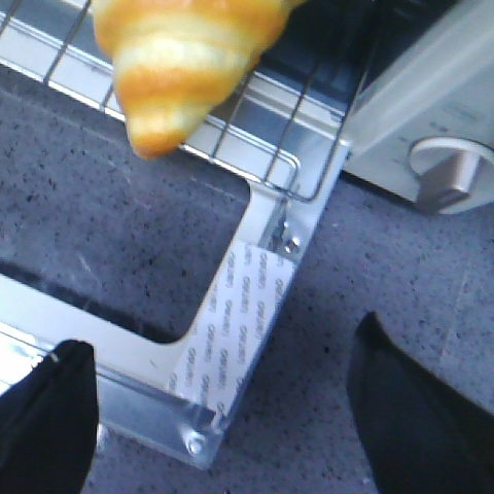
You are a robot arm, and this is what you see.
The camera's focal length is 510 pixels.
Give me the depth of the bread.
16.4 cm.
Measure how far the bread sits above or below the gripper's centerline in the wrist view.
Up 6.8 cm.
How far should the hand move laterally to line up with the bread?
Left 1.3 cm.
